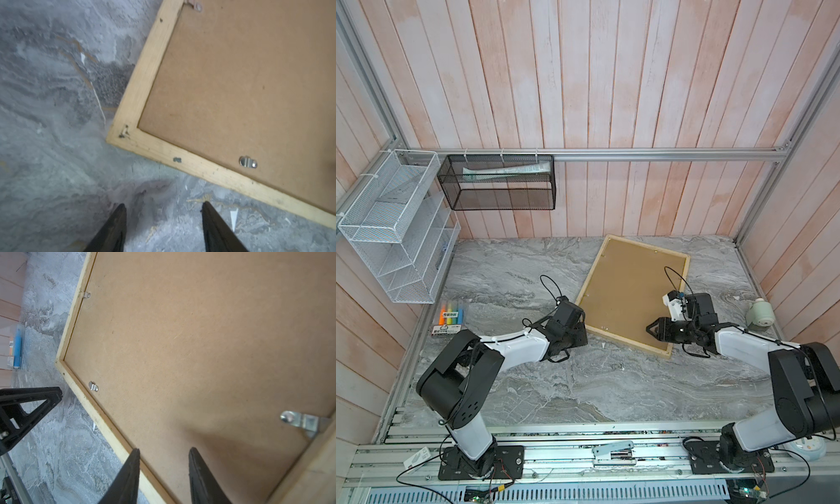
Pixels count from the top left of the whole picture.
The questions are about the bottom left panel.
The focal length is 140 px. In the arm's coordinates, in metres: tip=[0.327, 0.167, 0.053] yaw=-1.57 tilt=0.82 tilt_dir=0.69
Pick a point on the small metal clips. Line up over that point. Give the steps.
Small metal clips: at (303, 422)
Spot straight below the gripper: (182, 443)
Error right in the picture ≈ 0.076 m
Error up in the picture ≈ 0.023 m
Picture right, in the arm's axes = (cos(yaw), sin(yaw)) = (cos(-1.57), sin(-1.57)) = (0.001, -1.000)
Picture up, in the arm's axes = (-sin(yaw), cos(yaw)) = (1.000, 0.001)
Move = error right × picture right + error up × picture up = 0.076 × (0.001, -1.000) + 0.023 × (1.000, 0.001) = (0.023, -0.076) m
New position = tip + move = (0.327, 0.167) + (0.023, -0.076) = (0.350, 0.091) m
Distance to move = √(0.023² + (-0.076)²) = 0.079 m
Lined up already (within 0.02 m)? 0.079 ≥ 0.02, so no
